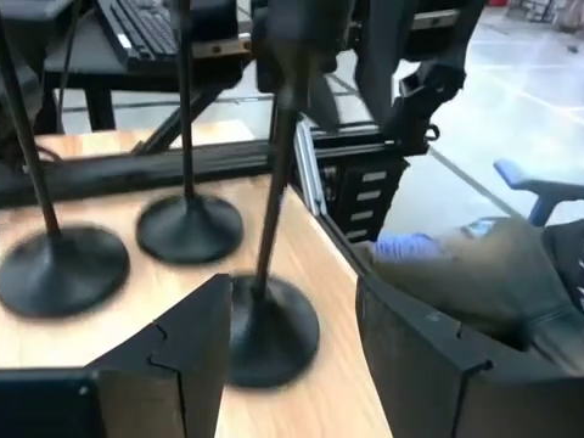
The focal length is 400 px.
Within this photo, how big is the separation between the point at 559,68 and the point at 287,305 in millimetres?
5528

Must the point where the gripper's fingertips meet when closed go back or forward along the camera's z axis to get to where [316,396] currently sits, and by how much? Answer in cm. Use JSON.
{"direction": "forward", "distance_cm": 7.6}

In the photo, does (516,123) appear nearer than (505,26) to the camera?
Yes

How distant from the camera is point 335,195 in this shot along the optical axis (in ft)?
2.28

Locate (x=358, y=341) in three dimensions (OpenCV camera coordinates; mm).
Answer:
(35, 66, 213)

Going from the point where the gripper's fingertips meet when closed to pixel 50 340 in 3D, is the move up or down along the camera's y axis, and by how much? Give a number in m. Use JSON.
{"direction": "down", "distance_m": 0.040}

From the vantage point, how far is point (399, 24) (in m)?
0.23

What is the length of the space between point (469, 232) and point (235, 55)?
2.322 feet

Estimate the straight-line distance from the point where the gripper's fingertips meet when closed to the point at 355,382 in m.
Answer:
0.11

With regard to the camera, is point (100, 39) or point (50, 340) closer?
point (50, 340)

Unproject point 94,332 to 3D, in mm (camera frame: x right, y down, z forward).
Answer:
(-101, 58, 193)

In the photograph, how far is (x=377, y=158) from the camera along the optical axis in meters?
0.69

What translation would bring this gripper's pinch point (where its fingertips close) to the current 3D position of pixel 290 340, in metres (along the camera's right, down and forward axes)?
(-0.003, 0.042, 0.094)

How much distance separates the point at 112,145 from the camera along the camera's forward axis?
2.014 feet

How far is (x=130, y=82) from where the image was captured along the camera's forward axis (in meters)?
0.78

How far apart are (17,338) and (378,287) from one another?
0.18m

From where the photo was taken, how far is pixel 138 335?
69 millimetres

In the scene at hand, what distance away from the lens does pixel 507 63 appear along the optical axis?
448.2 cm

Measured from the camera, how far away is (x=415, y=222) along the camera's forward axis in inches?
78.27

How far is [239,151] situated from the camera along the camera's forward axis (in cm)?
61.2

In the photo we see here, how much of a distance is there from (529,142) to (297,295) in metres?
3.23

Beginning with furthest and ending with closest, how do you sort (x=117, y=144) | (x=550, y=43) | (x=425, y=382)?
(x=550, y=43), (x=117, y=144), (x=425, y=382)

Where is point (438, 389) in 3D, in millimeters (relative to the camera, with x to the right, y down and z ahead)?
(25, 29, 68)

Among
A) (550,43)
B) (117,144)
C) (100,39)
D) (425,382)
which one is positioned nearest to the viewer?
(425,382)

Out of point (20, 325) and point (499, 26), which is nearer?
point (20, 325)

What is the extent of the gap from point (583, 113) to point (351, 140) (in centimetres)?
376.1

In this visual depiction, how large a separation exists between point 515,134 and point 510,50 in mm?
2591
